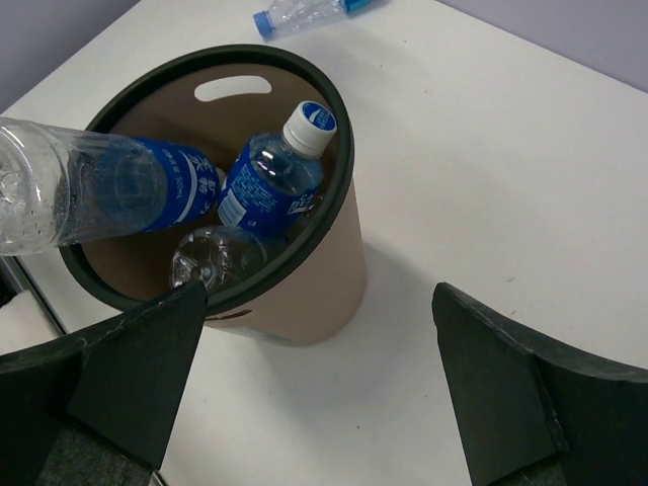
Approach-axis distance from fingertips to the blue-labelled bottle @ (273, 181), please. 12.2 centimeters
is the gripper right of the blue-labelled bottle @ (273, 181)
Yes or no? Yes
